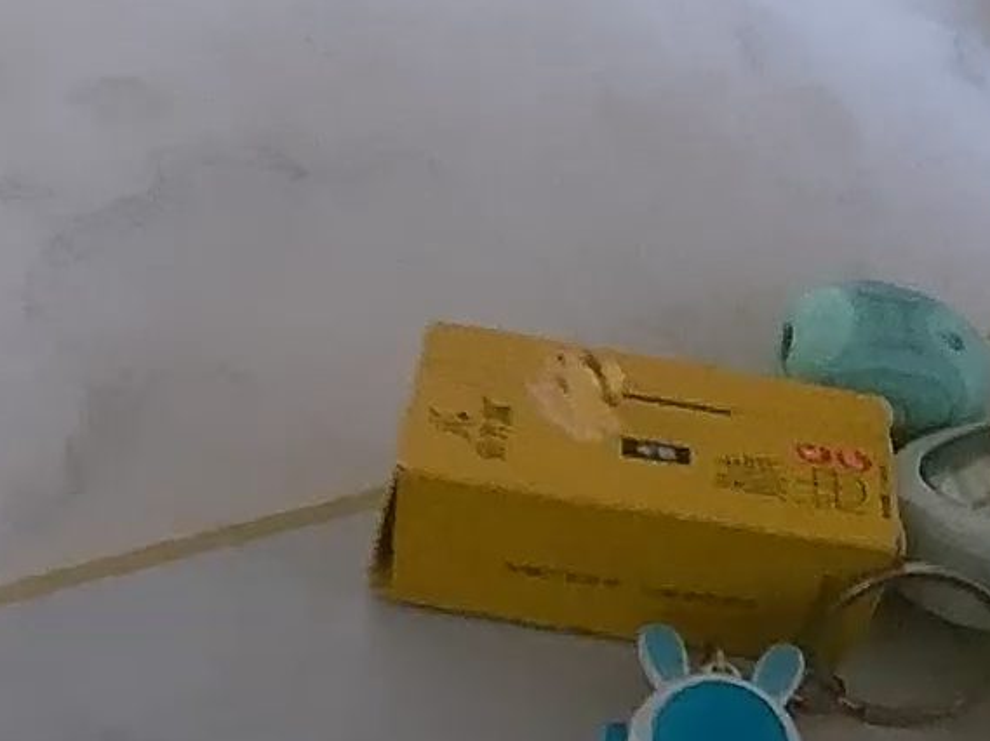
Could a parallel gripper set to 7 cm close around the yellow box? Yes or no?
Yes
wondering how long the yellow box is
Approximately 7.2 cm.
